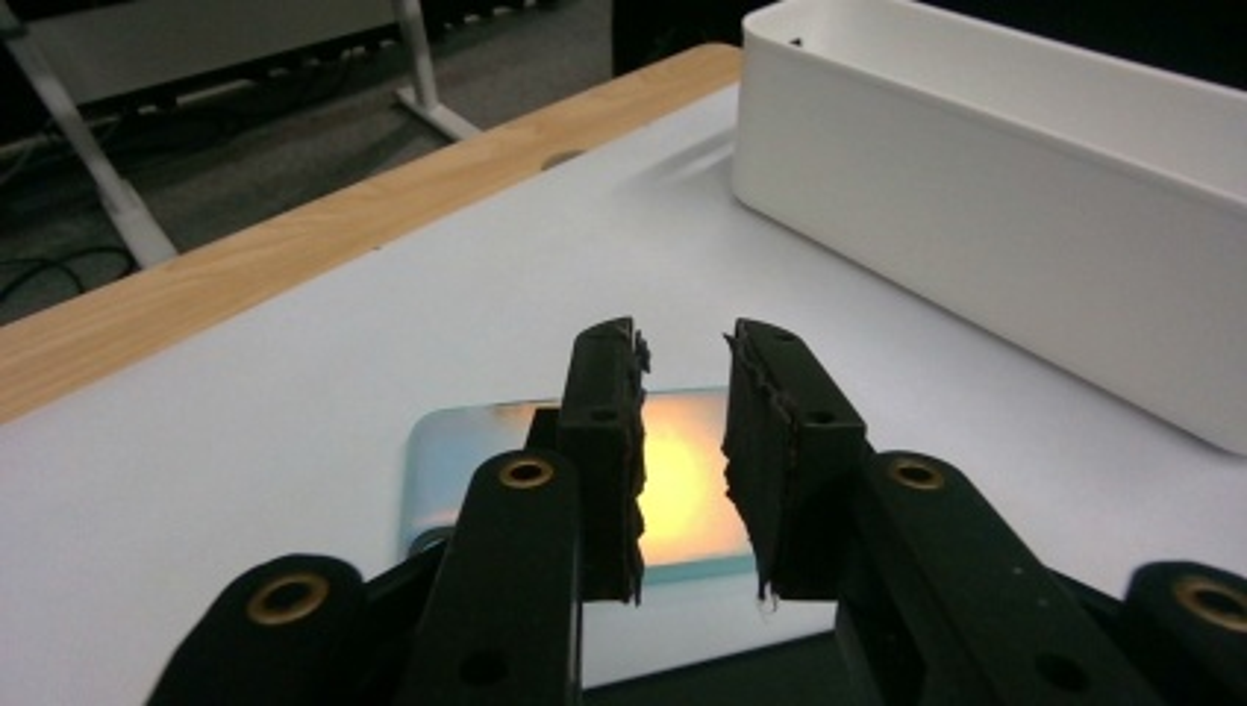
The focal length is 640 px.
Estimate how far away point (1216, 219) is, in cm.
20.5
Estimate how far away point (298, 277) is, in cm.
34.2
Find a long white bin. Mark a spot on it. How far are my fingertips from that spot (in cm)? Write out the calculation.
Where the fingertips would meet: at (677, 395), depth ~ 11.4 cm
Long white bin: at (1016, 169), depth ~ 24.1 cm
Forward = object depth - fingertip depth = 24.1 - 11.4 = 12.7 cm
Right of the fingertips ~ 14.0 cm
Down from the fingertips ~ -7.8 cm
Total distance = sqrt(forward**2 + right**2 + down**2) = sqrt(12.7**2 + 14.0**2 + (-7.8)**2) = 20.4 cm
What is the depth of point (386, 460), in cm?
23.9
